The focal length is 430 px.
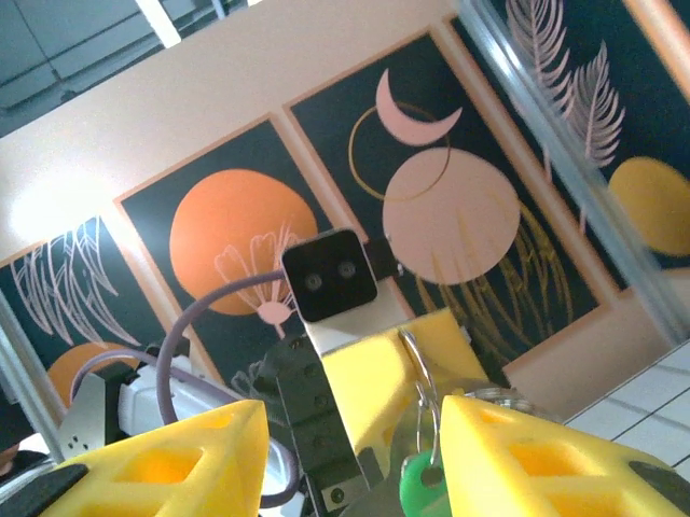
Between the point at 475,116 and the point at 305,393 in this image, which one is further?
the point at 475,116

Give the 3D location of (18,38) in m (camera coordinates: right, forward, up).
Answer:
(-2.084, 2.704, 1.439)

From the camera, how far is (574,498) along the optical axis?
5.7cm

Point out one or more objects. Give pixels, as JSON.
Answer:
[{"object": "keyring", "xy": [418, 372]}]

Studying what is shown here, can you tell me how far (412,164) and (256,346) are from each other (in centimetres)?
43.7

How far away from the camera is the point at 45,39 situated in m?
2.722

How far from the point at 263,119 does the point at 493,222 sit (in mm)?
465

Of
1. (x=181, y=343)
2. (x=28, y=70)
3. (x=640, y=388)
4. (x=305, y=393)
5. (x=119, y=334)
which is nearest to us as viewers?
(x=305, y=393)

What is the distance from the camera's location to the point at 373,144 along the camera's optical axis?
0.790 metres

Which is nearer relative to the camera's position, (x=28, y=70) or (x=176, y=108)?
(x=176, y=108)

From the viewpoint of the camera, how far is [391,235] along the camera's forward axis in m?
0.780

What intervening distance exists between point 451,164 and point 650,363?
0.517 meters

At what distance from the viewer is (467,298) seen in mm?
776

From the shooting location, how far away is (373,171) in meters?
0.787

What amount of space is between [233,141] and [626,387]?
2.609 ft

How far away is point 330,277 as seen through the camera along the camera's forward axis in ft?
0.697

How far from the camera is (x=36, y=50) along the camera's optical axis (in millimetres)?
2713

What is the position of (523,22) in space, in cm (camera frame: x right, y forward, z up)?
(31.1, 73.3, 41.9)
